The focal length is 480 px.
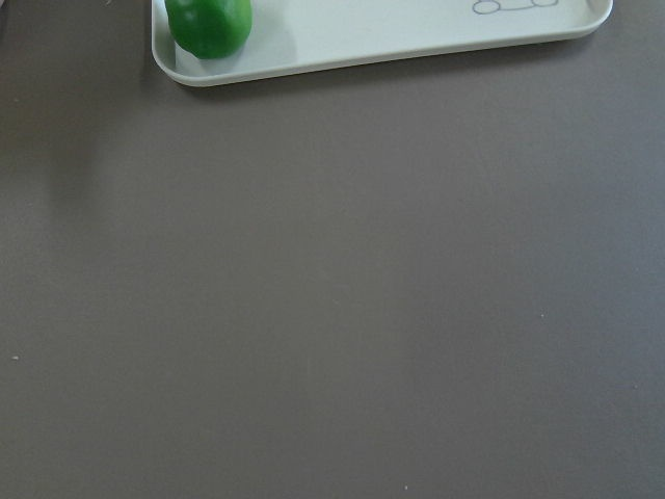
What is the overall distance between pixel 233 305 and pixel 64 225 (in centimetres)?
11.6

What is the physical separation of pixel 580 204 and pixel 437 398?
0.14 metres

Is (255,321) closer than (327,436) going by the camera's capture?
No

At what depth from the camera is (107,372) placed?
0.26 metres

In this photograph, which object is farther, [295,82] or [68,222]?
[295,82]

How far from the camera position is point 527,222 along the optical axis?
280 millimetres

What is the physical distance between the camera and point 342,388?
251mm

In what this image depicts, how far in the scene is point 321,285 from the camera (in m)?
0.27

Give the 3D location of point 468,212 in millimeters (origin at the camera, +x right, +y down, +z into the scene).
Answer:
(79, -23, 283)

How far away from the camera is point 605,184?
0.941 feet

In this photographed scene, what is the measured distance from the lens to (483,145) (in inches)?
11.75

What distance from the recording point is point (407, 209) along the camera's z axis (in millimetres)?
285

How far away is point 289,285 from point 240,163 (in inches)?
3.35

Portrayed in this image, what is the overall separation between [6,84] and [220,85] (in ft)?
0.48

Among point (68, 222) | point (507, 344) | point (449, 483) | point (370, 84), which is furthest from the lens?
point (370, 84)

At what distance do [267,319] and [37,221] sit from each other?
15.3 cm

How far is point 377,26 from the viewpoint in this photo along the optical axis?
330 millimetres

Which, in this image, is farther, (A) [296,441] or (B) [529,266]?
(B) [529,266]

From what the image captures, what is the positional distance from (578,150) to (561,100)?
0.122 ft

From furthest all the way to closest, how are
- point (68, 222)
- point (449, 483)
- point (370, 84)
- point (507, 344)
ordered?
point (370, 84), point (68, 222), point (507, 344), point (449, 483)

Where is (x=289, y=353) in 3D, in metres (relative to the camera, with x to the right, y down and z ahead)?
(-0.023, 0.054, 0.257)

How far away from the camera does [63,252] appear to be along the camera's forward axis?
0.924 feet

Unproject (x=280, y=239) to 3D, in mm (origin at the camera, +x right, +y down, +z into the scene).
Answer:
(-31, -7, 280)
